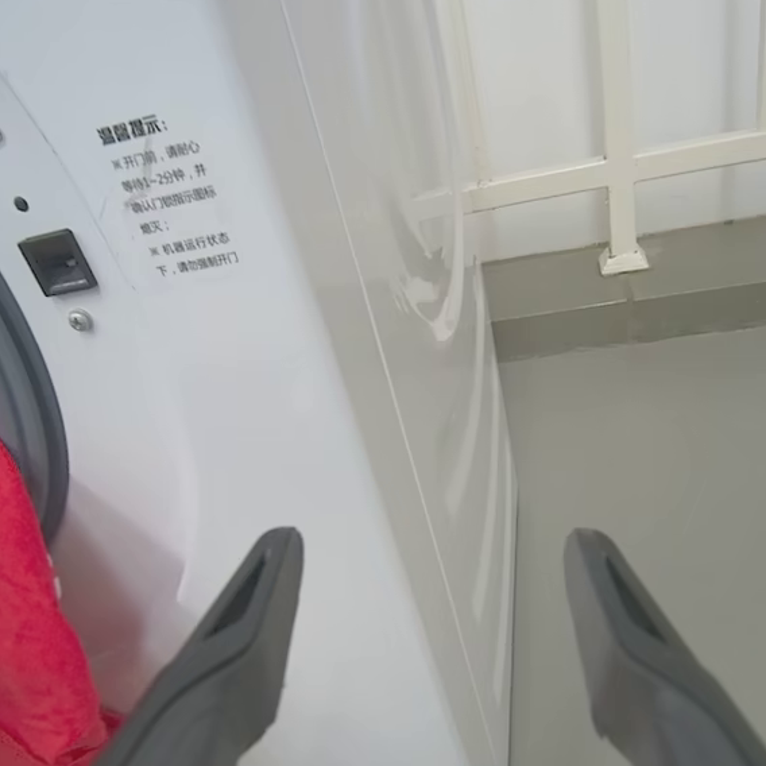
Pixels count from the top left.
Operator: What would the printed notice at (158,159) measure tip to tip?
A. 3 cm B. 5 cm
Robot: B
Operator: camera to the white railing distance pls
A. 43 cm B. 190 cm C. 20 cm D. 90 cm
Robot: D
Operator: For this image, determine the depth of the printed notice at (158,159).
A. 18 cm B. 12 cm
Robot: A
